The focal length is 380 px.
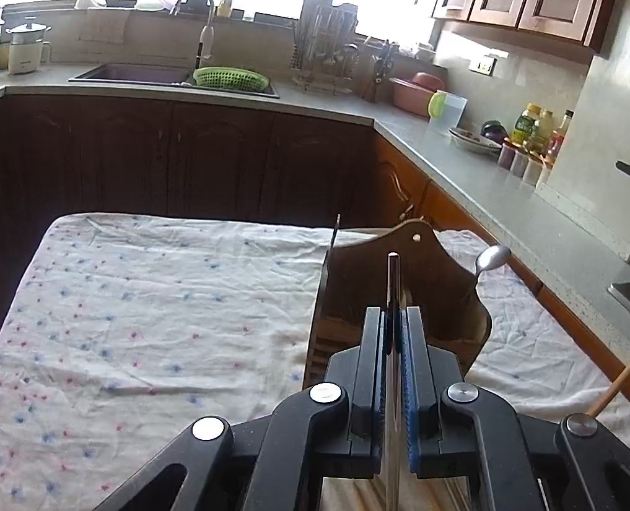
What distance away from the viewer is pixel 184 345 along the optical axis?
1.367 ft

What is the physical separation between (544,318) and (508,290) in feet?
0.29

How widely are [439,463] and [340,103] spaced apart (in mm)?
1601

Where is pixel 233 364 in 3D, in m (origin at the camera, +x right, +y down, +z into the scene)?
(-0.094, 0.121, 0.410)

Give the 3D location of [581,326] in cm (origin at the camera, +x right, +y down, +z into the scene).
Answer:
(42.8, 13.0, 51.0)

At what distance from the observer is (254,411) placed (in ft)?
1.19

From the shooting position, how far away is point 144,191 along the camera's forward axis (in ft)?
4.57

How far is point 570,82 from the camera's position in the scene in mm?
1102

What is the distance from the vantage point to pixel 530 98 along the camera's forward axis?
132.3 cm

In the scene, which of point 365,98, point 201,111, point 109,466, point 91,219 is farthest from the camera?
point 365,98

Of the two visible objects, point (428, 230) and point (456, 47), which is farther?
point (456, 47)

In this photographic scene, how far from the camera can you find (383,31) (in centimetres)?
194.9

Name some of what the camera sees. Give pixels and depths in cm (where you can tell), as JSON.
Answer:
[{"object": "white flowered cloth", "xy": [140, 325], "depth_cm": 42.5}, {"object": "spoon", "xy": [491, 260], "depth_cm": 34.2}, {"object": "wooden utensil holder", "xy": [437, 294], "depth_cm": 35.0}, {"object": "green basket", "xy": [231, 78], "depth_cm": 133.1}, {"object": "thin metal chopstick", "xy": [394, 287]}]

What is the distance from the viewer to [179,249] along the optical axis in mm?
561

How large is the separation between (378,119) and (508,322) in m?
1.08

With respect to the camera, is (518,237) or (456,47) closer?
(518,237)

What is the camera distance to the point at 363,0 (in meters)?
1.84

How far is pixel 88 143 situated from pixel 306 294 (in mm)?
1199
